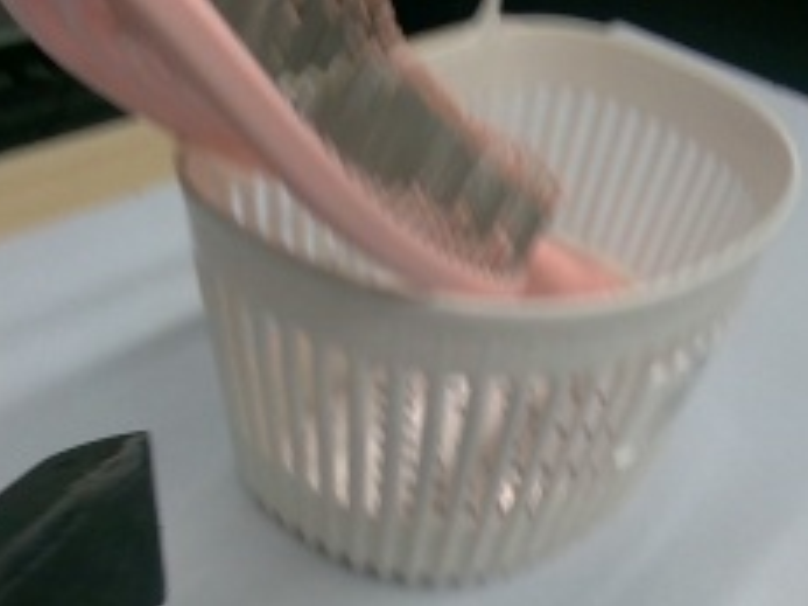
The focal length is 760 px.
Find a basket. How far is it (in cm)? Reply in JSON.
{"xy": [484, 432], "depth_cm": 16.2}
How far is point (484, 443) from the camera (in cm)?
16.5
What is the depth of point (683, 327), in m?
0.162
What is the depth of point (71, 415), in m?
0.237
